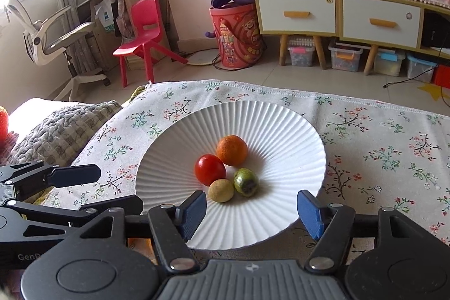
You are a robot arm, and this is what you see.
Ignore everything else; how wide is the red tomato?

34 mm.

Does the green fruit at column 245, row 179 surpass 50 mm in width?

No.

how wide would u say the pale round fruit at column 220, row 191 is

26 mm.

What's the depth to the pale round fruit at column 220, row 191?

234 mm.

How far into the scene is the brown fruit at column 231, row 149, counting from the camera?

265 mm.

